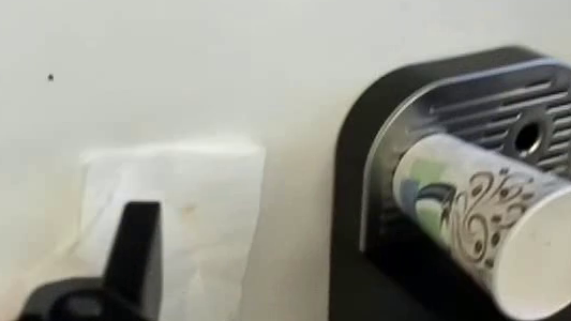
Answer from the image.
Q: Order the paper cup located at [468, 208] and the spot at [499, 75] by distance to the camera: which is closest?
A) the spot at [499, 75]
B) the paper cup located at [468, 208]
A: B) the paper cup located at [468, 208]
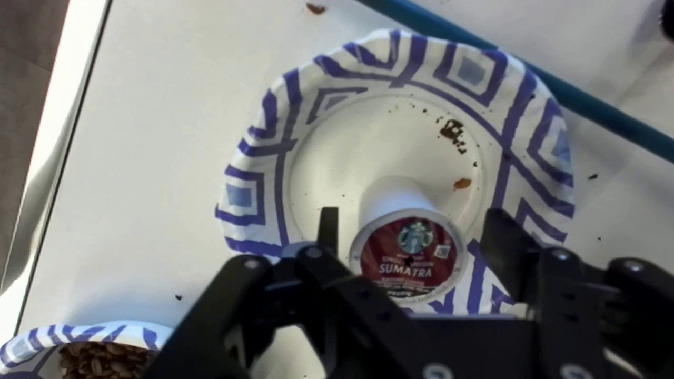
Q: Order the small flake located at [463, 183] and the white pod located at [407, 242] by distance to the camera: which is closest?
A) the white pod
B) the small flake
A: A) the white pod
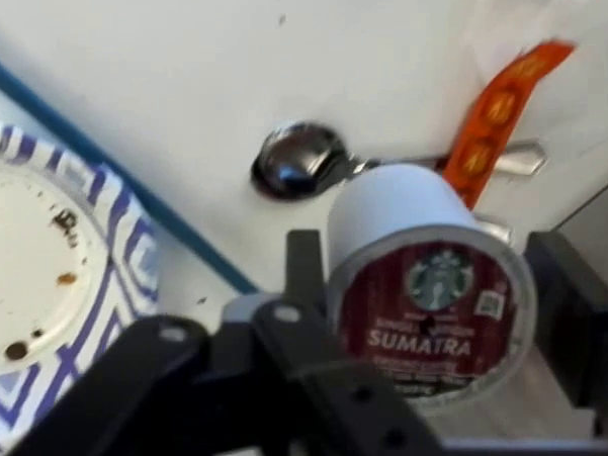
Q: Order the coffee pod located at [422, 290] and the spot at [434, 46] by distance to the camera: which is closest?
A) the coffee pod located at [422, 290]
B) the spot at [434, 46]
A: A) the coffee pod located at [422, 290]
